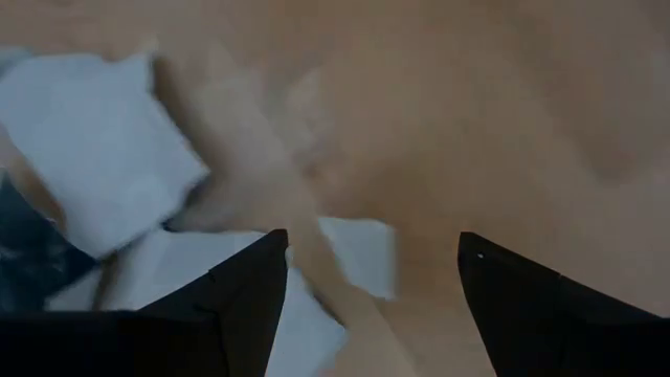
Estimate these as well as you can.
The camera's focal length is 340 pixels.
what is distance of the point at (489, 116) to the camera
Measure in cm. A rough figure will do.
12 cm.
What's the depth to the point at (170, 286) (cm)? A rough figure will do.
13 cm.
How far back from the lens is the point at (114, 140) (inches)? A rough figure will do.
6 in.
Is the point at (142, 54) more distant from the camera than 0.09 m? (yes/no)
Yes.
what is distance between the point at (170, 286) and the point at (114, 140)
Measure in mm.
64 mm.
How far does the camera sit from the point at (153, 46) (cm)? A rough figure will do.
14 cm.
